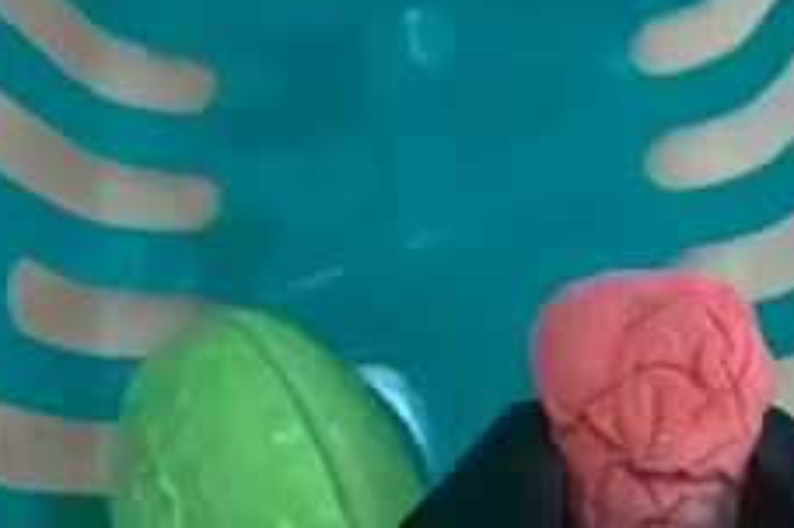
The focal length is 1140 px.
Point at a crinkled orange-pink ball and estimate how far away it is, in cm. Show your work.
Location: (655, 368)
Edges: (554, 440), (757, 440)
Size in pixels = 757 - 554 = 203 px
Physical size ~ 1.7 cm
Depth = focal length * physical size / size in pixels = 1140 * 1.7 / 203 = 9.5 cm
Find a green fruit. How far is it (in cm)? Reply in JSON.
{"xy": [267, 477], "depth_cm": 17.3}
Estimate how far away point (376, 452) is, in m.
0.18
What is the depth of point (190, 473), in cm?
17.4
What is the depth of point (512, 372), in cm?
22.7
